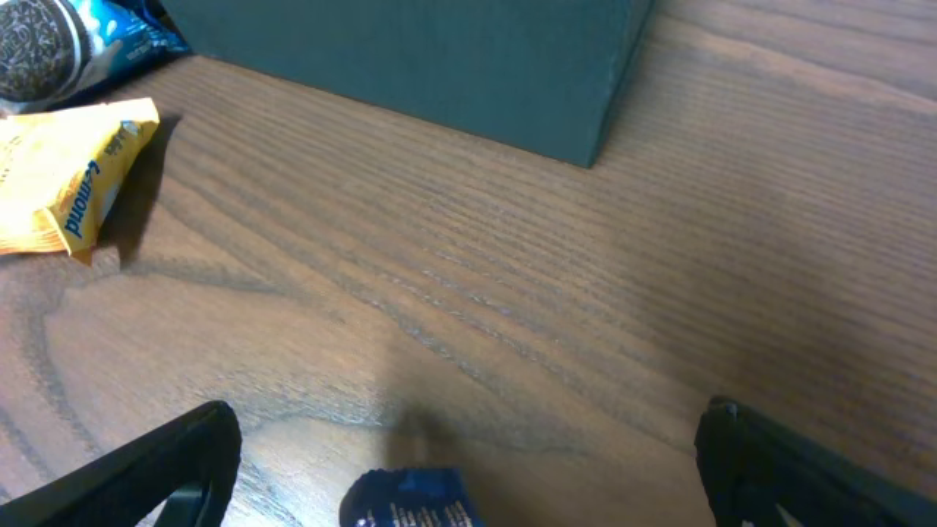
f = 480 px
fingertip-nearest of the Oreo packet at pixel (76, 43), the small yellow packet at pixel (69, 148): the small yellow packet
the small blue packet at pixel (412, 496) separation from fingertips: 3.6 cm
